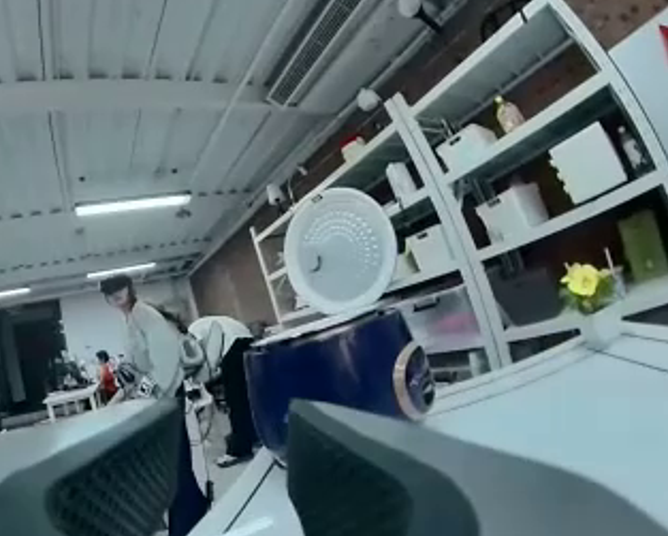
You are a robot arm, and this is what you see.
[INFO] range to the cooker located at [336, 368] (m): 0.43
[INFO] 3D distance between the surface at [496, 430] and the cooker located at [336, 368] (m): 0.25
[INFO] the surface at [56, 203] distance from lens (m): 2.52
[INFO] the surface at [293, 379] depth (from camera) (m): 0.44
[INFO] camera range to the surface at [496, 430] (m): 0.44
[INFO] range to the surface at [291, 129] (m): 3.23
